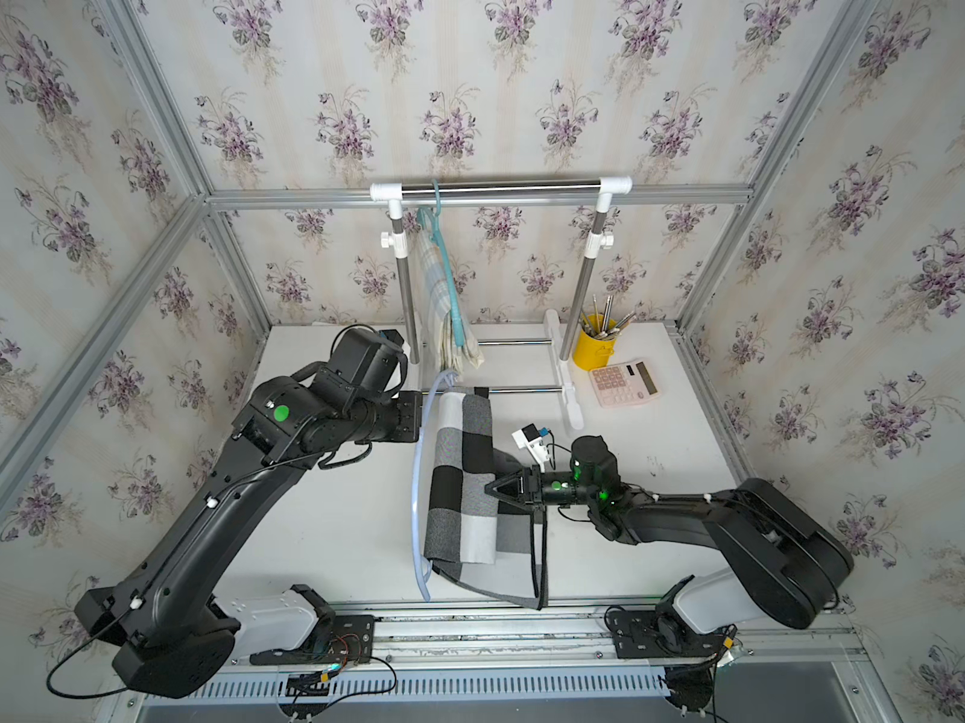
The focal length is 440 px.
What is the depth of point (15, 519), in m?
0.569
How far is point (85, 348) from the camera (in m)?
0.650
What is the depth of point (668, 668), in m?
0.726
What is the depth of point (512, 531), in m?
0.862
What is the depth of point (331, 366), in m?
0.458
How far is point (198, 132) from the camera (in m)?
0.871
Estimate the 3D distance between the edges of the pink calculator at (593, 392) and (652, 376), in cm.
15.1
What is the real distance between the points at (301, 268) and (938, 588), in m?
1.340
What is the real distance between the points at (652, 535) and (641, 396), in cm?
49.5
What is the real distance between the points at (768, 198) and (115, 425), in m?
1.355
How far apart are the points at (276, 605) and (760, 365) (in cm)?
106.3
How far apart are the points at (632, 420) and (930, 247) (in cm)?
57.0
